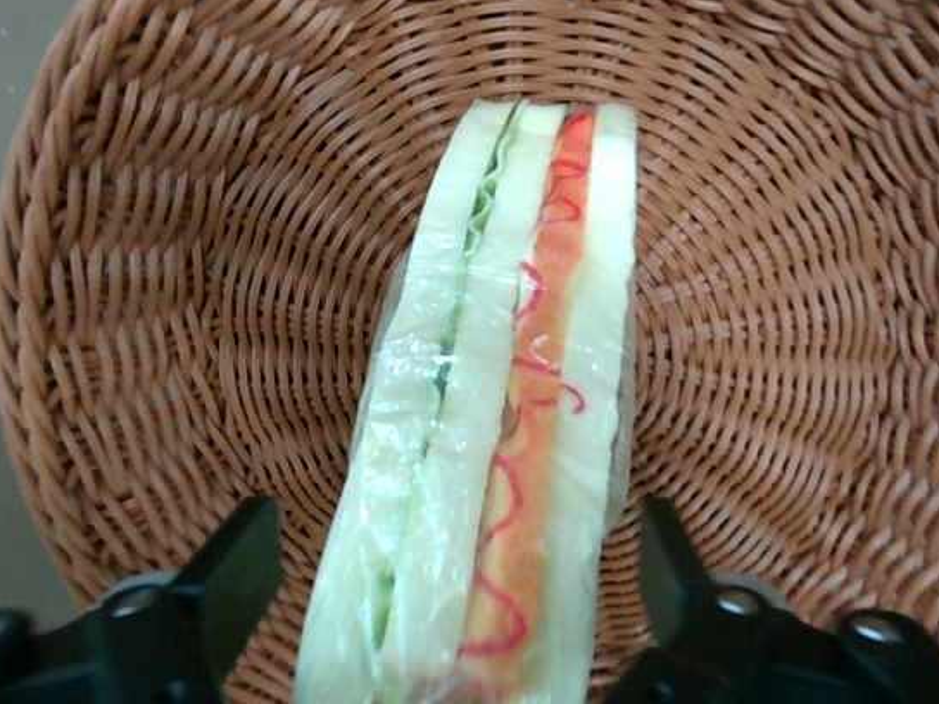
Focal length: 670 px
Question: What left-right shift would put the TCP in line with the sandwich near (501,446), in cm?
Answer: Right 1cm.

